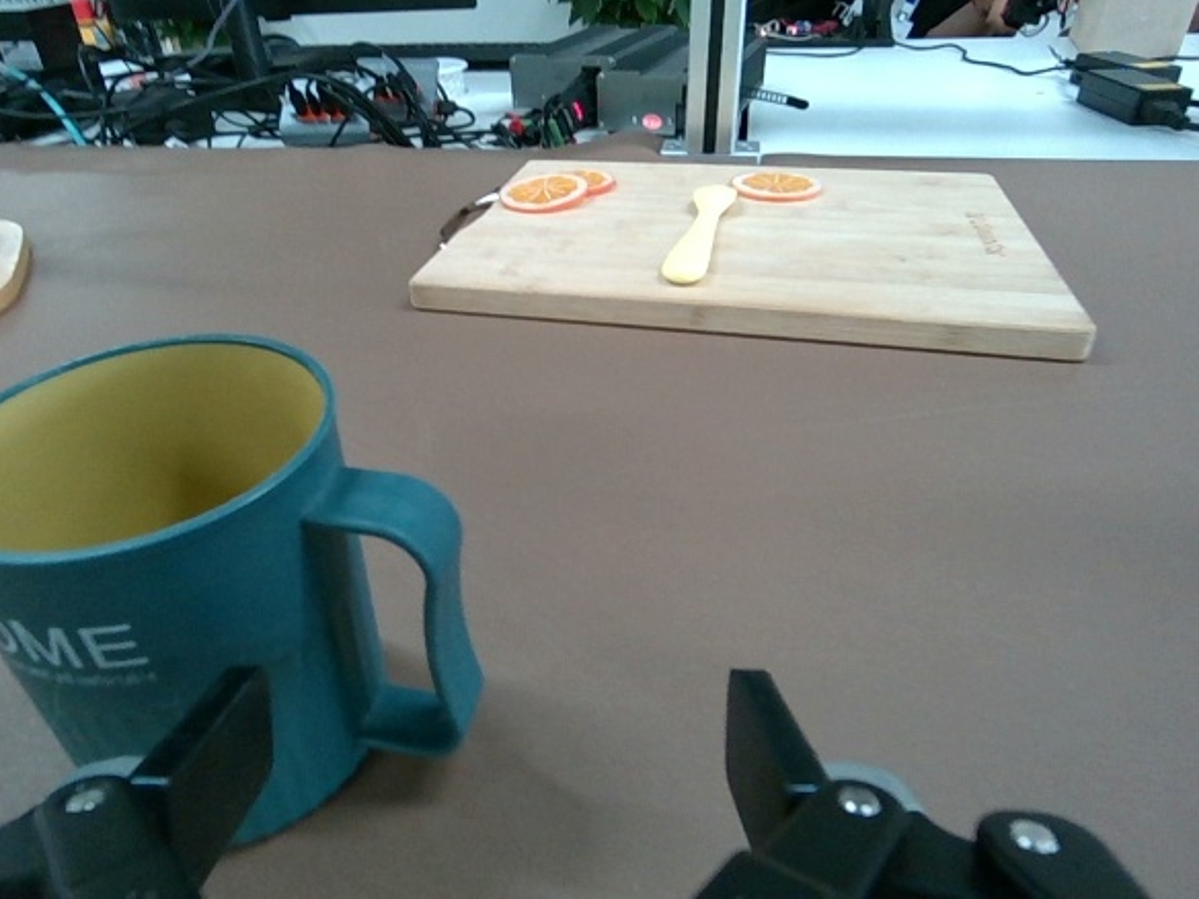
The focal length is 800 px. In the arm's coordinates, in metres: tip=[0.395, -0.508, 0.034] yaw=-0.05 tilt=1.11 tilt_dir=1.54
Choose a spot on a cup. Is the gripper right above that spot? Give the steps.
Cup: at (169, 544)
Where the gripper would land: (513, 834)
Offset right in the image ~ -0.053 m
Offset up in the image ~ -0.003 m
Image right, in the arm's axes = (cos(yaw), sin(yaw)) = (cos(-0.05), sin(-0.05)) = (0.999, -0.050)
Image up, in the arm's axes = (-sin(yaw), cos(yaw)) = (0.050, 0.999)
Move = offset right * image right + offset up * image up = -0.053 * (0.999, -0.050) + (-0.003) * (0.050, 0.999) = (-0.053, 0.000) m
New position = tip + move = (0.395, -0.508) + (-0.053, 0.000) = (0.342, -0.508) m
Distance to move = sqrt((-0.053)**2 + 0.000**2) = 0.053 m
Lined up (within 0.02 m)? 0.053 >= 0.02, so no
